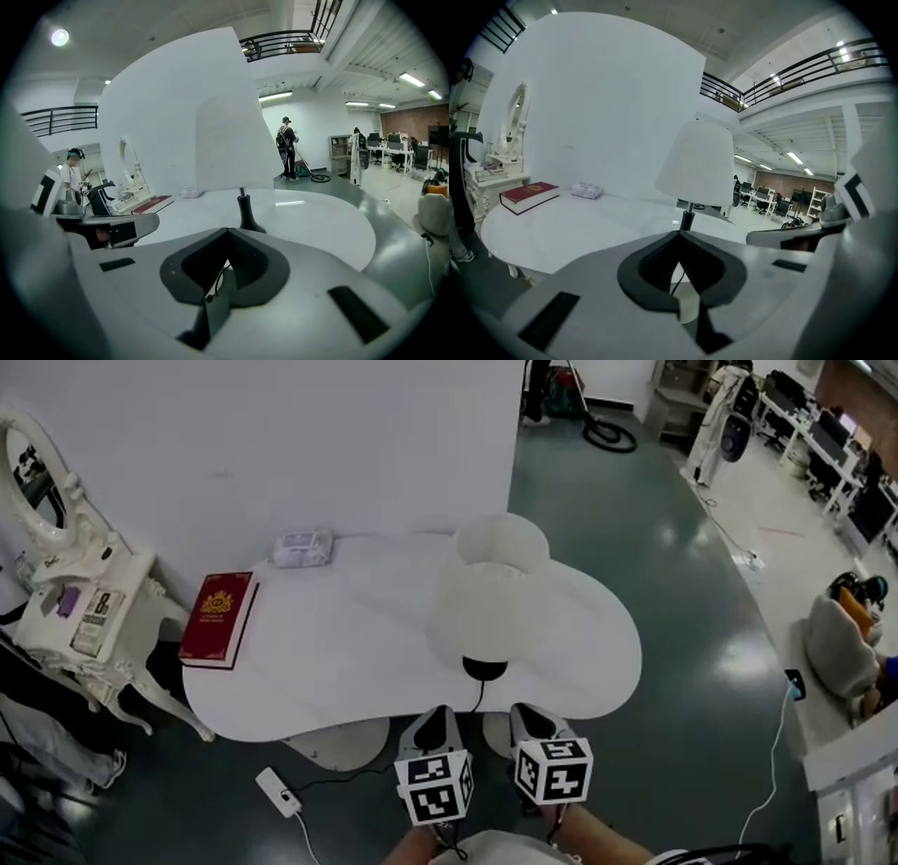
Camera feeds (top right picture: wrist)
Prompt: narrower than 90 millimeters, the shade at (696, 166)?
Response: No.

